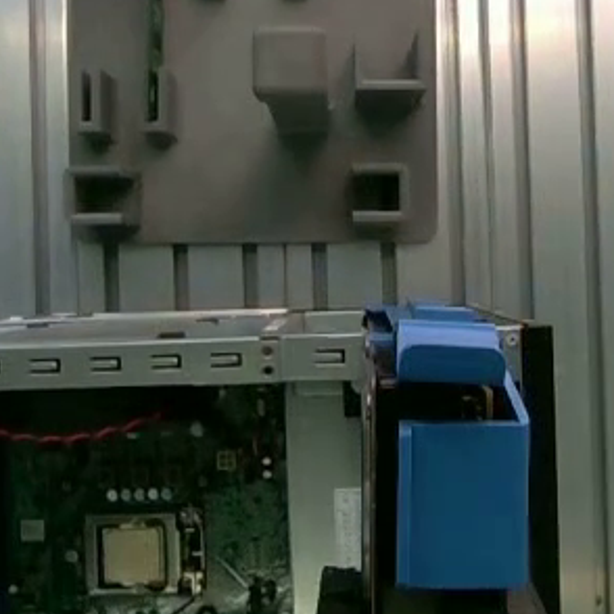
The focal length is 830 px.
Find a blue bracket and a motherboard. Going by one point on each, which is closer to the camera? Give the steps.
Blue bracket: at (464, 468), depth ≈ 12.3 cm
Motherboard: at (74, 535), depth ≈ 45.0 cm
Depths: 12.3 < 45.0
Closer to the camera: blue bracket
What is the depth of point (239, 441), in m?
0.454
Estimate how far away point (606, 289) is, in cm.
48.1
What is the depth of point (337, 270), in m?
0.474
